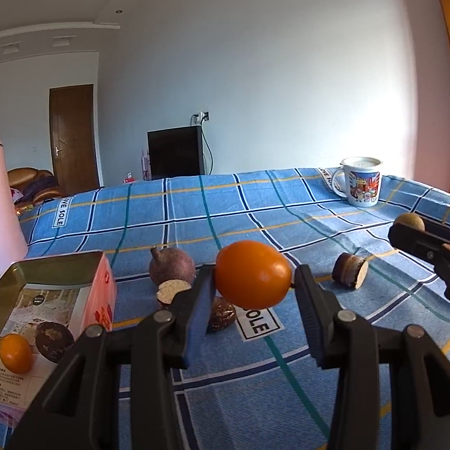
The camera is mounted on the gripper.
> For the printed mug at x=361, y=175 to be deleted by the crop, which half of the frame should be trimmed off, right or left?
right
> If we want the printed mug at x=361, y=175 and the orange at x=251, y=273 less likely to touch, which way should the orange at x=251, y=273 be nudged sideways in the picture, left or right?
left
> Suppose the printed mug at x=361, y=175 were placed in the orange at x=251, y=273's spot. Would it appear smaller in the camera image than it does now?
no
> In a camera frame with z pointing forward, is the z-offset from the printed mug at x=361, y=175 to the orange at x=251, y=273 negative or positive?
negative
